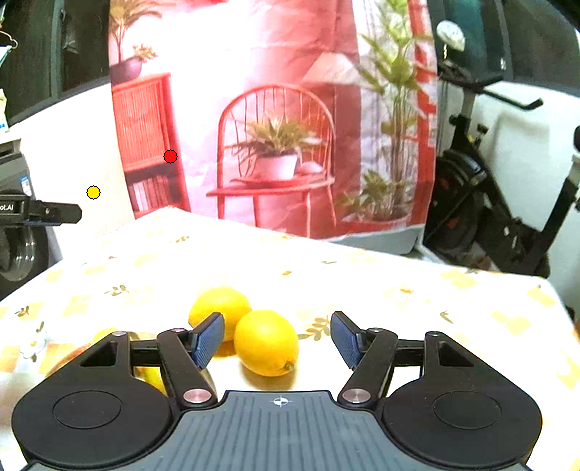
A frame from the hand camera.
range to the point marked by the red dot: 80.0 cm
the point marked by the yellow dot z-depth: 104.6 cm
